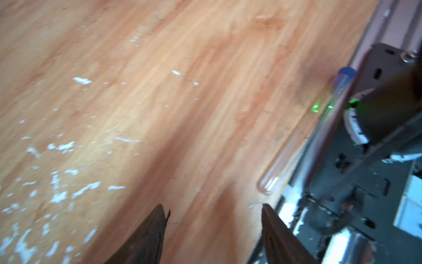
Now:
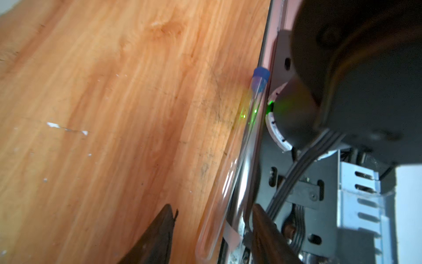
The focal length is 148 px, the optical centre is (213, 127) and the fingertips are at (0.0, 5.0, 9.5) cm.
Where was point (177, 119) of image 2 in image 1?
[265, 93]
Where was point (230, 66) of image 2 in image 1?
[319, 64]
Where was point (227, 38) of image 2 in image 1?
[321, 40]
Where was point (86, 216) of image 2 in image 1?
[188, 137]
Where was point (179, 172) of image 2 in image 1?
[258, 131]
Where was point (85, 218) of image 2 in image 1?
[187, 139]
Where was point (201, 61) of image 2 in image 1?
[294, 54]
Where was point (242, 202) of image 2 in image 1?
[305, 172]
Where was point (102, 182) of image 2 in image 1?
[202, 120]
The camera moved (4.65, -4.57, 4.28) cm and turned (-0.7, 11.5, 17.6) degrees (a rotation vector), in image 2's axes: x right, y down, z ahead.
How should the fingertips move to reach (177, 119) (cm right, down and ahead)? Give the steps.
In image 1: (265, 93)
Lens distortion: small
Corrected for the turn = (265, 93) rotated by (0.7, -11.5, -17.6) degrees = (222, 83)
Disparity in x = 222 - 177 = 45 px
Pixels from centre = 222 - 213 = 9 px
Depth = (focal length * move right - pixels from centre * move ahead) / disparity = (148 * 4.65 - 9 * 4.28) / 45 = (688.2 - 38.52) / 45 = 649.68 / 45 = 14.4 cm
Right of the camera = (x - centre x) * depth / focal length = (177 - 213) * 14.4 / 148 = -3.5 cm
Down from the camera = (y - centre y) * depth / focal length = (119 - 127) * 14.4 / 148 = -0.8 cm
From the fingertips = (right, down, depth) - fingertips = (-3.5, -0.8, 14.4) - (0.0, 5.0, 9.5) = (-3.5, -5.8, 4.9) cm
Between the fingers? no
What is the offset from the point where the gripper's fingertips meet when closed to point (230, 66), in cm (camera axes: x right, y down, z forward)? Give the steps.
In image 1: (319, 64)
Lens distortion: small
Corrected for the turn = (319, 64) rotated by (0.7, -11.5, -17.6) degrees = (259, 46)
Disparity in x = 259 - 230 = 29 px
Pixels from centre = 259 - 213 = 46 px
Depth = (focal length * move right - pixels from centre * move ahead) / disparity = (148 * 4.65 - 46 * 4.28) / 29 = (688.2 - 196.88) / 29 = 491.32 / 29 = 16.9 cm
Right of the camera: about 2.0 cm
Down from the camera: about -6.5 cm
From the fingertips = (right, down, depth) - fingertips = (2.0, -6.5, 16.9) - (0.0, 5.0, 9.5) = (2.0, -11.5, 7.4) cm
Between the fingers? no
